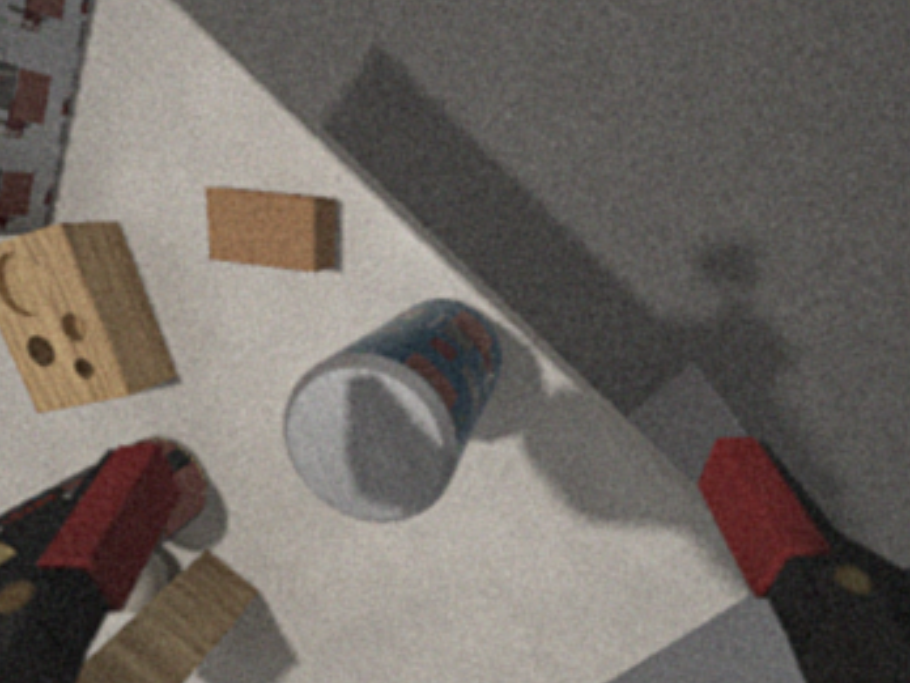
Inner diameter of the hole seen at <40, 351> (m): 0.019
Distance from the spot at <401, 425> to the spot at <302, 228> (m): 0.140
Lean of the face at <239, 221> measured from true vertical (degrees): 90
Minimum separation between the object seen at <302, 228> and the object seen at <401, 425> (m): 0.046
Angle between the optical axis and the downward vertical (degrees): 19
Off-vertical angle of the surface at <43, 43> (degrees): 0
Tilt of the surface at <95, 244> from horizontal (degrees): 90
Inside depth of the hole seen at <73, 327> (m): 0.008
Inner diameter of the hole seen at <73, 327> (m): 0.017
